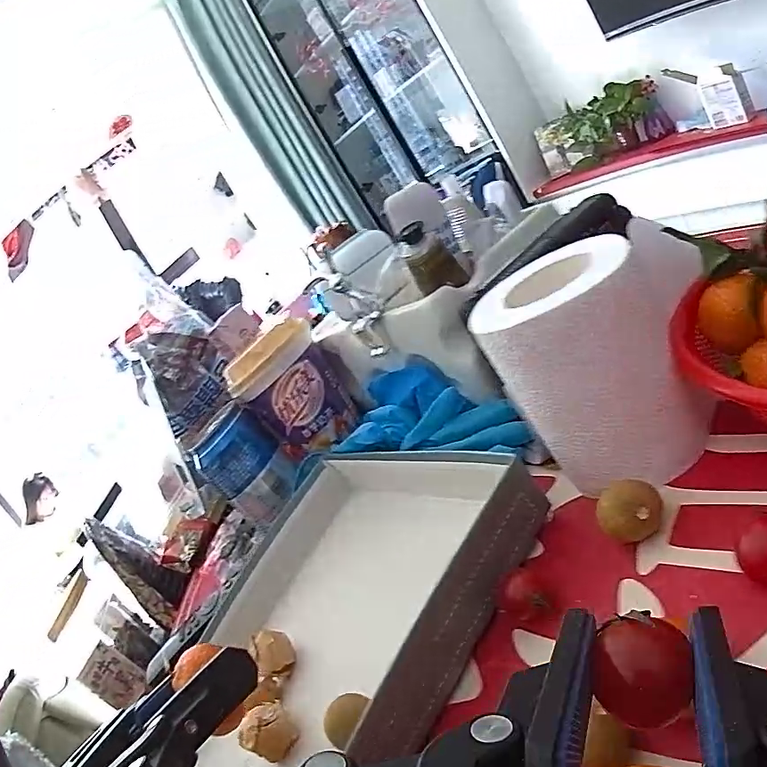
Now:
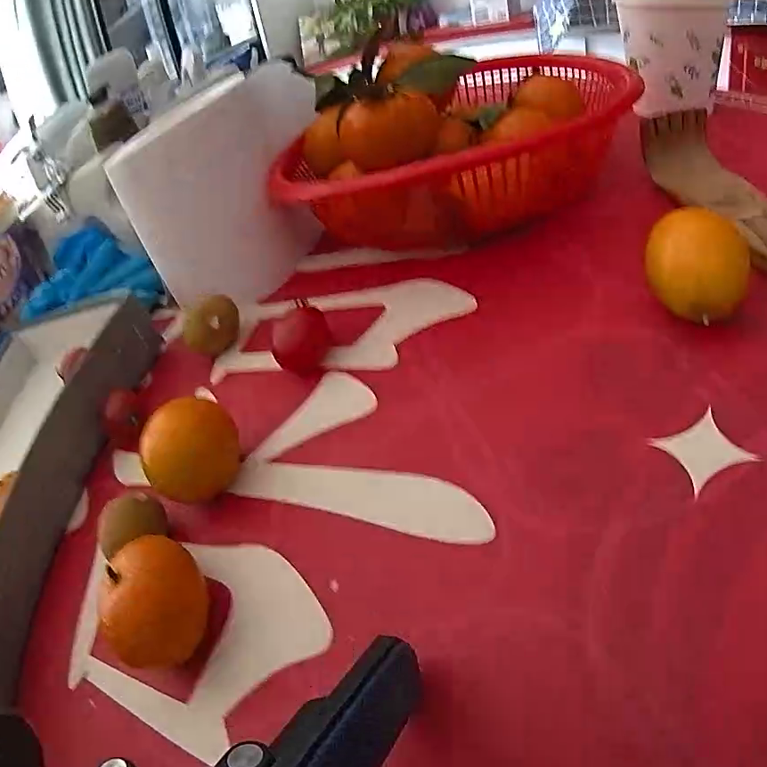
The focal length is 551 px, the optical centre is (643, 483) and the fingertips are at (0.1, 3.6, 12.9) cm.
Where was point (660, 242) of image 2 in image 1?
out of view
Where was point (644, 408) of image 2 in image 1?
out of view
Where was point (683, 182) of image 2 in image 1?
out of view
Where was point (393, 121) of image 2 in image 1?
out of view
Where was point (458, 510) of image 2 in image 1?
out of view
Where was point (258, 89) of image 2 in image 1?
[643, 254]
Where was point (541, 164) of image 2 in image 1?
out of view
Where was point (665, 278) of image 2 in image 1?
out of view
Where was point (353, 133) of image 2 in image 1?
out of view
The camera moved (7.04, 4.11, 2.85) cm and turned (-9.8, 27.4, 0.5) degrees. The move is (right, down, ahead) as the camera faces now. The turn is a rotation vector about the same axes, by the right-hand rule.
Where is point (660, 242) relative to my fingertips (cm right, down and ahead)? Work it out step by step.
In image 1: out of view, so can't triangulate
Estimated depth ≈ 15.6 cm
Right of the camera ≈ 0.5 cm
Down from the camera ≈ -7.3 cm
From the fingertips = (right, down, depth) − fingertips = (0.5, -7.3, 15.6) − (0.1, 3.6, 12.9) = (0.4, -10.9, 2.7) cm
Is that point where the fingertips would close? no
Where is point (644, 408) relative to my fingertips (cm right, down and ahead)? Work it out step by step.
In image 1: out of view, so can't triangulate
Estimated depth ≈ 15.3 cm
Right of the camera = (x − centre x) × depth ÷ focal length = (644 − 643) × 15.3 ÷ 551 = 0.0 cm
Down from the camera = (y − centre y) × depth ÷ focal length = (408 − 483) × 15.3 ÷ 551 = -2.1 cm
From the fingertips = (right, down, depth) − fingertips = (0.0, -2.1, 15.3) − (0.1, 3.6, 12.9) = (-0.1, -5.7, 2.4) cm
Is that point where the fingertips would close? no
